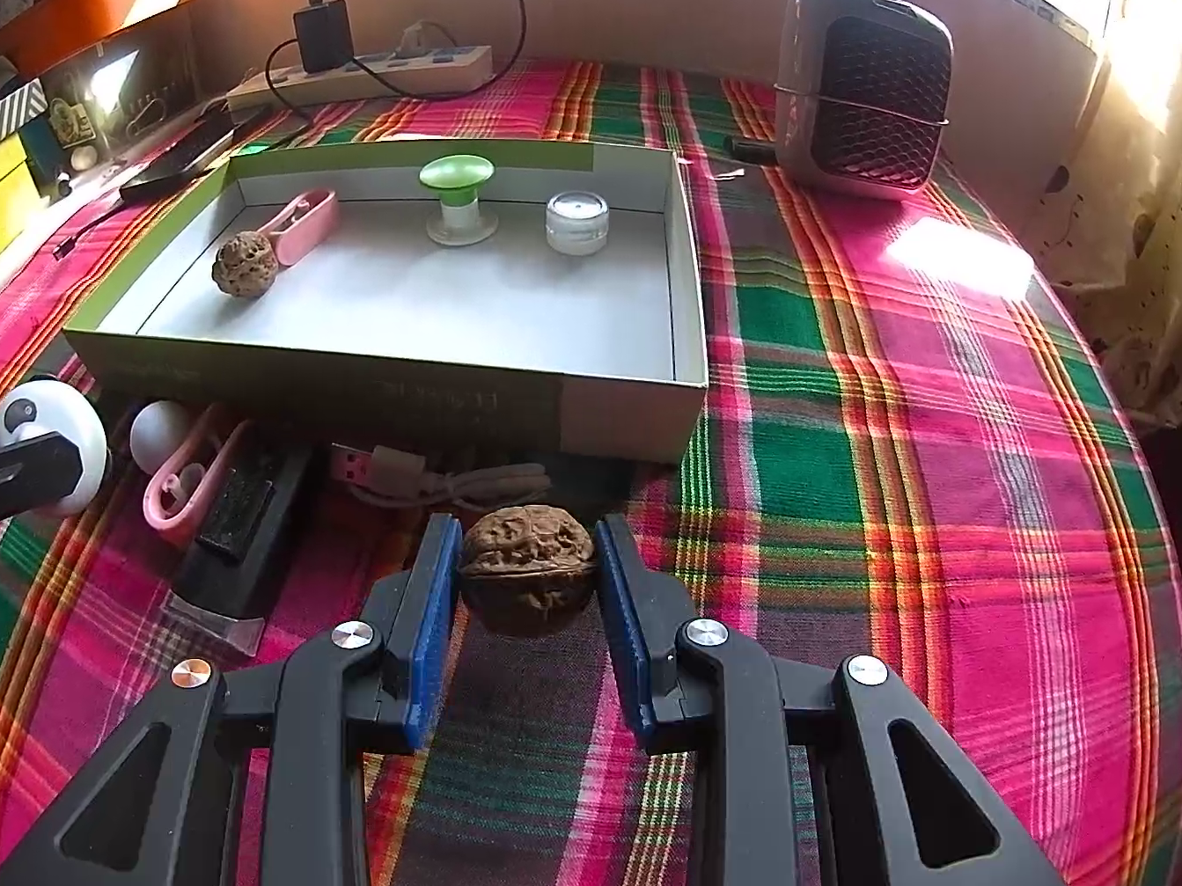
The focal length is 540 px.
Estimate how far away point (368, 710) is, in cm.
6.6
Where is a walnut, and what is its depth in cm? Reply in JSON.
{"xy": [528, 577], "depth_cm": 10.2}
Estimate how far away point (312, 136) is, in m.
0.356
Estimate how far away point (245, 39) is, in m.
0.483
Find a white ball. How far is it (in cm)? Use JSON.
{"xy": [161, 435], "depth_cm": 14.7}
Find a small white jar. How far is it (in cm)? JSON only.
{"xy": [576, 223], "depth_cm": 21.7}
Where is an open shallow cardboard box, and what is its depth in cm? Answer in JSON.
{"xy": [689, 263], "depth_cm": 17.5}
